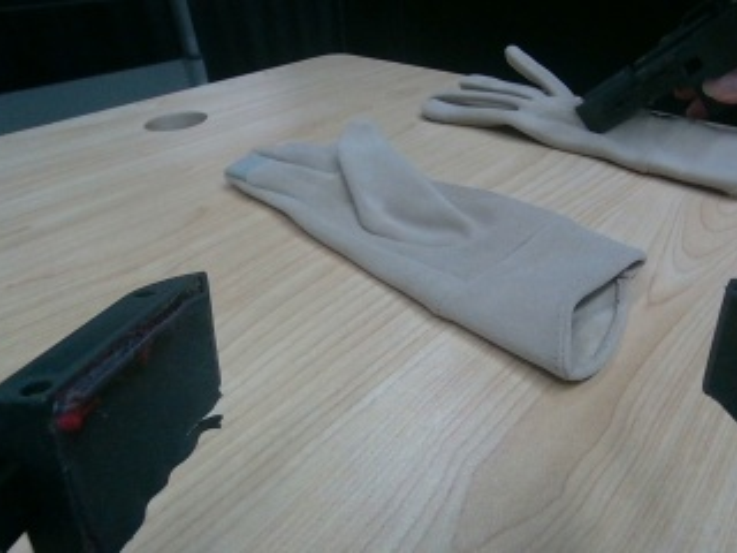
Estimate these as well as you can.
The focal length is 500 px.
Need to know if the spot at pixel (558, 107) is further from the camera than the spot at pixel (657, 388).
(A) No
(B) Yes
B

Next: depth of the spot at pixel (517, 144) minus depth of the spot at pixel (507, 372).
(A) 16.7 centimetres
(B) 35.2 centimetres
A

what's the real distance the spot at pixel (703, 77) to the spot at pixel (558, 107)
(A) 40.5 centimetres
(B) 9.9 centimetres
(C) 20.0 centimetres
(D) 4.9 centimetres
B

how far away is the spot at pixel (392, 358) from the spot at pixel (576, 134)
(A) 22.9 centimetres
(B) 7.2 centimetres
(C) 4.0 centimetres
(D) 12.8 centimetres
A

How far away from the viewer does the spot at pixel (392, 358) sit?
(A) 9.3 centimetres
(B) 18.3 centimetres
B

What's the additional depth of the spot at pixel (576, 134) compared with the spot at pixel (703, 77)?
(A) 2.7 centimetres
(B) 3.8 centimetres
(C) 5.4 centimetres
(D) 7.6 centimetres
C

